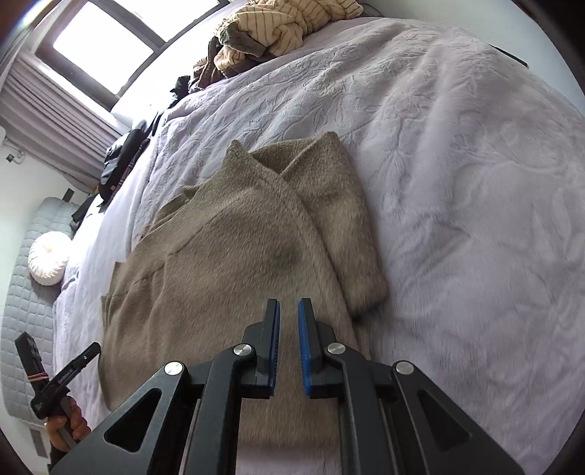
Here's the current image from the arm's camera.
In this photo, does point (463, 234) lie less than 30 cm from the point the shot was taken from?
yes

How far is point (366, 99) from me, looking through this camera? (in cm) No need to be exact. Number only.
18

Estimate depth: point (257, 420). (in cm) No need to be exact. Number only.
11

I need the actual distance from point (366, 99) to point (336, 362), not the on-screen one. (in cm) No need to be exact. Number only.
23

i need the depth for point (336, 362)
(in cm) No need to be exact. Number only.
7

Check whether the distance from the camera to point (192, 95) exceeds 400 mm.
yes

